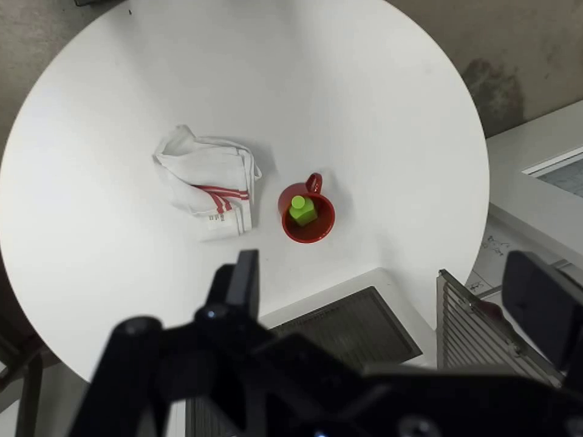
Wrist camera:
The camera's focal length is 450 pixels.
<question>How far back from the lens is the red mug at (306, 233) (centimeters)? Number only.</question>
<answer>82.5</answer>
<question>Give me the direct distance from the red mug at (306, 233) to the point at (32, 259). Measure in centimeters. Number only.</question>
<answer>50.6</answer>
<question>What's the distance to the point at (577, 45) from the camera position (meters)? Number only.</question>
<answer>1.593</answer>
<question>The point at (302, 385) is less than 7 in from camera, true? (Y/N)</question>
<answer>Y</answer>
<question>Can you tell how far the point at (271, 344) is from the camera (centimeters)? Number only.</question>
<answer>9.7</answer>
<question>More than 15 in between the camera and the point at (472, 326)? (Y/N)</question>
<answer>Y</answer>
